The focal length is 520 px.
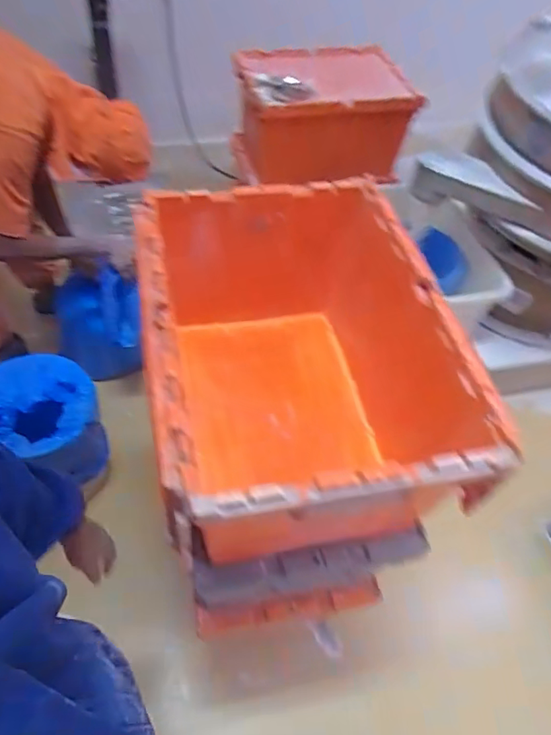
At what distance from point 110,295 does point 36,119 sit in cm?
48.5

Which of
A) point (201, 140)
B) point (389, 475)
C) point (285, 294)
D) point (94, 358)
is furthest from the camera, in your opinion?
point (201, 140)

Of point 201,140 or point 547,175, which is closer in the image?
point 547,175

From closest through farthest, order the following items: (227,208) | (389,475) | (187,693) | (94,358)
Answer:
(389,475) → (227,208) → (187,693) → (94,358)

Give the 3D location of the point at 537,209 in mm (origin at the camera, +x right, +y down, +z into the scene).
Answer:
(743, -448, 1541)

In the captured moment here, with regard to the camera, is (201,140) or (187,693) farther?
(201,140)

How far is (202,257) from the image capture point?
42.34 inches

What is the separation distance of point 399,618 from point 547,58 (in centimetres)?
181.4

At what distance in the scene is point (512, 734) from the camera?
1.157 meters

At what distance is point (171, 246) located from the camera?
1.050 m

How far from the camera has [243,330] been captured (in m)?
1.145

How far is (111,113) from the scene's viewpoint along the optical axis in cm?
125.8

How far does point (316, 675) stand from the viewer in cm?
132.3

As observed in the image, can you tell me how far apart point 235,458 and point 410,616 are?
739mm

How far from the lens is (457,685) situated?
4.096 feet

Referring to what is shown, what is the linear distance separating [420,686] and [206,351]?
0.967 metres

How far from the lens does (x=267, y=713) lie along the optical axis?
1.287 metres

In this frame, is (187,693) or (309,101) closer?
(187,693)

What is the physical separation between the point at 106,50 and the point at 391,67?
1.233 metres

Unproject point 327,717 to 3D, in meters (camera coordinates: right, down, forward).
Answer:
(0.128, 0.868, 1.264)

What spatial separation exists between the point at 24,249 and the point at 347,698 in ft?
4.504

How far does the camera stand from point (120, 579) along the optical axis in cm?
144.2

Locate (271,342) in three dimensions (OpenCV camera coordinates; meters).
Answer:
(-0.008, -0.052, 1.109)
